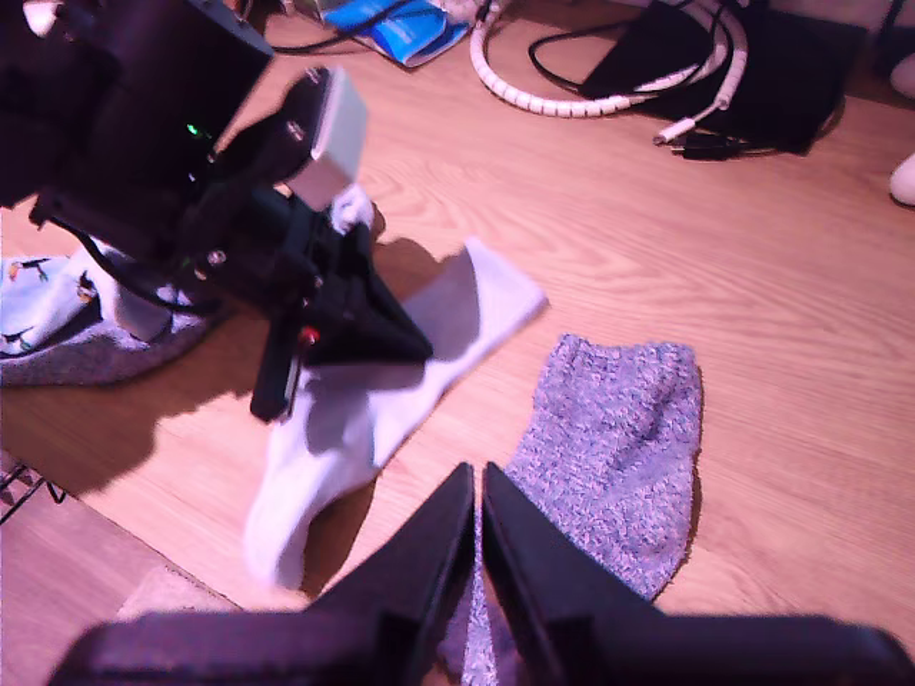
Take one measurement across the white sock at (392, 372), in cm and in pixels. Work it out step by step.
True size: about 23.2 cm
Edges: (245, 542), (495, 255)
Size in the image = sqrt((495 - 245)^2 + (542 - 255)^2) = 381 px
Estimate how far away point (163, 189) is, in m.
0.277
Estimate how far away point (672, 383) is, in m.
0.335
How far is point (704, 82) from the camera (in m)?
0.502
